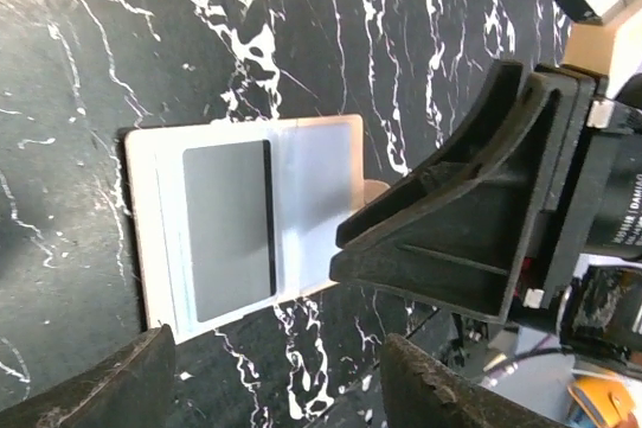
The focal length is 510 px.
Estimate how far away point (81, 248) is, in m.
0.22
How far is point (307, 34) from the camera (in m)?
0.28
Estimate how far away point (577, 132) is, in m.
0.18
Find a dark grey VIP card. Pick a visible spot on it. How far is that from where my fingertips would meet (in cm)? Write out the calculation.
Where the fingertips would meet: pixel (273, 334), depth ≈ 14.9 cm
Dark grey VIP card: pixel (225, 170), depth ≈ 24.9 cm
Ahead = object depth − fingertip depth = 24.9 − 14.9 = 10.0 cm
Right of the fingertips ≈ -2.5 cm
Down from the fingertips ≈ -6.8 cm
Straight-line distance = √(ahead² + right² + down²) = √(10.0² + (-2.5)² + (-6.8)²) = 12.3 cm
